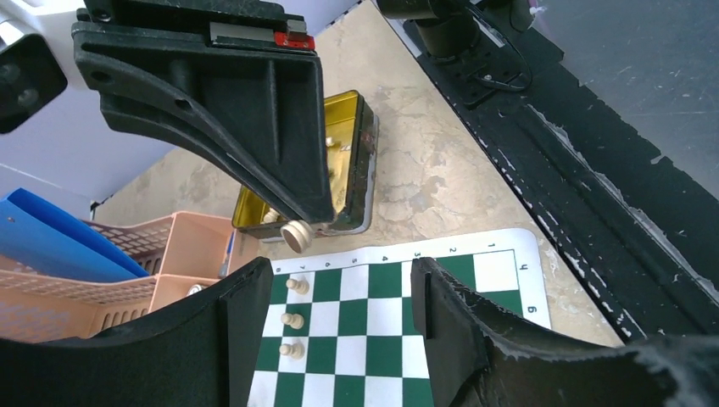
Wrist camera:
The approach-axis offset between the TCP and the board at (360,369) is 4.1 cm.
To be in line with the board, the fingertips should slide 0.4 cm right.
